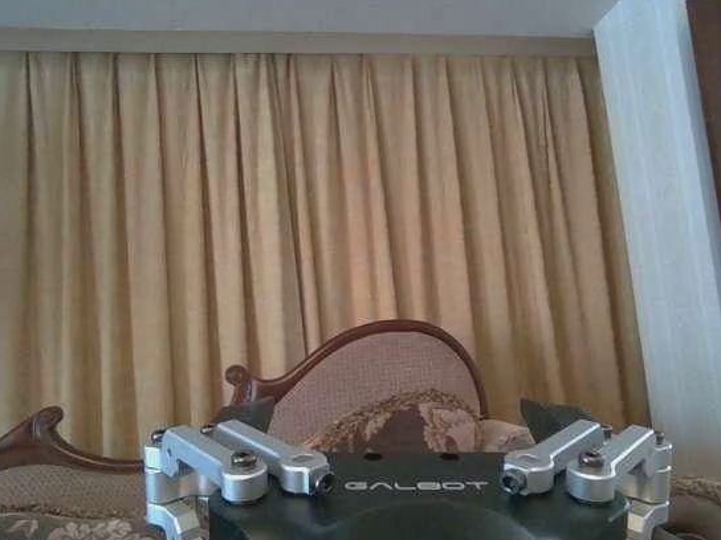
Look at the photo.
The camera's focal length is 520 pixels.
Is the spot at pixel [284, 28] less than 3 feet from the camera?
no
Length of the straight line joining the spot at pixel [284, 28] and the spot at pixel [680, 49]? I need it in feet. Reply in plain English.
Somewhere around 4.8 feet.
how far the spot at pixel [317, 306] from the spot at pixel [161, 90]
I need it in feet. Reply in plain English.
Straight line: 3.8 feet.
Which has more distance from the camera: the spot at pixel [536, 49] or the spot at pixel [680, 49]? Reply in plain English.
It's the spot at pixel [536, 49].
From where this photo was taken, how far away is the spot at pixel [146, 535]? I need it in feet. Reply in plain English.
About 4.2 feet.
